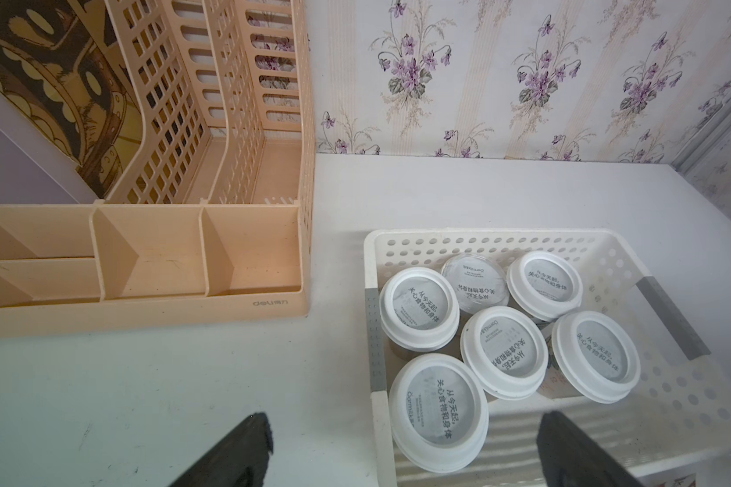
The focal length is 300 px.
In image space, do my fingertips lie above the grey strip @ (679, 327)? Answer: No
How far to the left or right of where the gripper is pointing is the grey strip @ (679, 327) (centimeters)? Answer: 25.4 centimeters right
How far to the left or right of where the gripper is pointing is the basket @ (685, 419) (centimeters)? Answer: 25.3 centimeters right
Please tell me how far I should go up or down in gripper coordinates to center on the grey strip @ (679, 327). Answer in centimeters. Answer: 8.9 centimeters down
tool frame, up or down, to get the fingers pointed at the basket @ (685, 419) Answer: Down
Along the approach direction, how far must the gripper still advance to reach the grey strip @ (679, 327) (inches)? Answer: 6.1 inches
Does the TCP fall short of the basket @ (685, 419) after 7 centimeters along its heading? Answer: Yes
